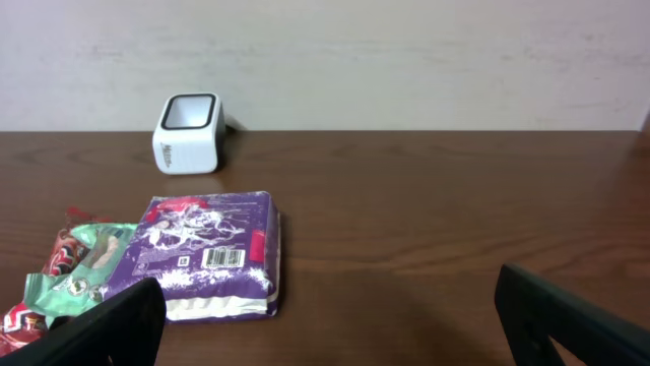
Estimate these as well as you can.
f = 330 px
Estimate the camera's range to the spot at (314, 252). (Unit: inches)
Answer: 13.3 in
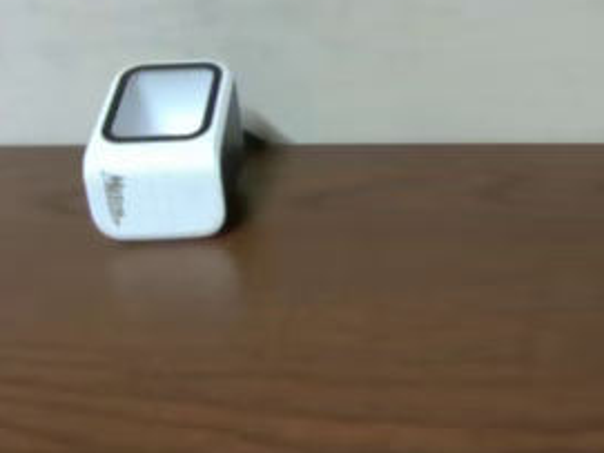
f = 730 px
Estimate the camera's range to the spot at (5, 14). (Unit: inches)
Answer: 25.2 in
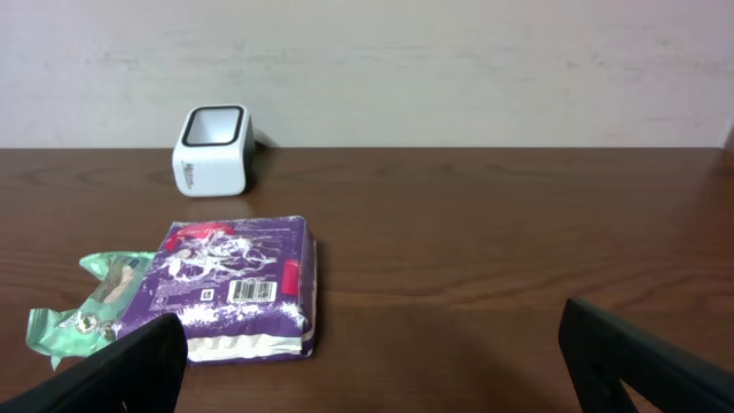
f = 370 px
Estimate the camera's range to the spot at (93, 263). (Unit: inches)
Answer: 12.2 in
